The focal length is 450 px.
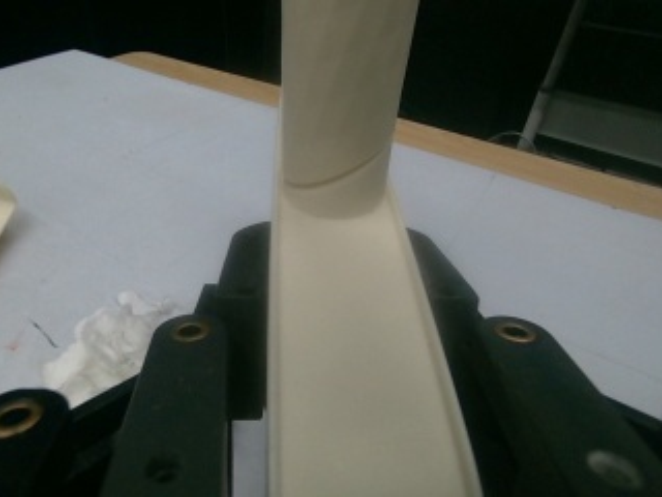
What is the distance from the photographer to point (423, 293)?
8.4 centimetres

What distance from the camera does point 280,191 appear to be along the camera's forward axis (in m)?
0.104

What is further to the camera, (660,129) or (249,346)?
(660,129)

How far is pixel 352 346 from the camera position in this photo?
74 millimetres

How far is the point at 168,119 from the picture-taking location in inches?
15.36

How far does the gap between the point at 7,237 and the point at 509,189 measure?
1.086ft

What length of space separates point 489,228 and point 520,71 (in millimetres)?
1406

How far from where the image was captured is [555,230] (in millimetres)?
299

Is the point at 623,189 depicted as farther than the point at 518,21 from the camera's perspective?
No

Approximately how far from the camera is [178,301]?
8.63 inches

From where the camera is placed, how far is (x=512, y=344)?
0.071 m

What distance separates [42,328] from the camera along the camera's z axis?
0.646ft

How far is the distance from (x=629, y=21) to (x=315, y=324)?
1.590 meters

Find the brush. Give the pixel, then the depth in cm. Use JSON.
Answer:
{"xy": [340, 311], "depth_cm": 7.9}

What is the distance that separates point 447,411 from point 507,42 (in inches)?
64.89

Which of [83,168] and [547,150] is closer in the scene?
[83,168]

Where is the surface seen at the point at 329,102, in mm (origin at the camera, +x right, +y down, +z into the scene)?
(0, -27, 84)

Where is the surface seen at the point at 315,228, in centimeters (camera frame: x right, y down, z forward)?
(-0.3, -0.4, 9.4)
